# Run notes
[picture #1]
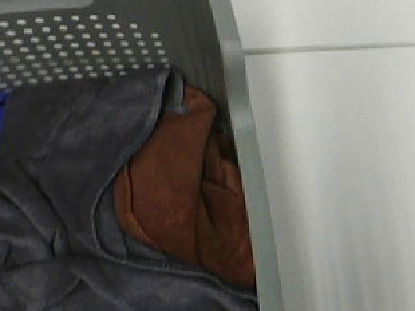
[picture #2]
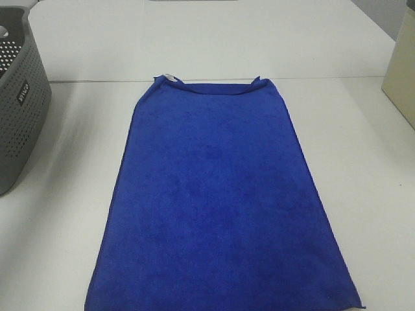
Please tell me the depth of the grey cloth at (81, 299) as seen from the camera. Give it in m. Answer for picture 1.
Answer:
The grey cloth at (81, 299) lies at roughly 0.405 m from the camera.
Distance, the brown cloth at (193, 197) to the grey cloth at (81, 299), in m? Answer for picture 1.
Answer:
Going straight from the brown cloth at (193, 197) to the grey cloth at (81, 299) covers 0.092 m.
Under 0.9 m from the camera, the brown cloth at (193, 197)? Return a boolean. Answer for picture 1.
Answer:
true
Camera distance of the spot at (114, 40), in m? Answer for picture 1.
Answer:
The spot at (114, 40) sits 0.411 m from the camera.
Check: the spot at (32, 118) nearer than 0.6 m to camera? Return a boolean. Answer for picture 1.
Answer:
true
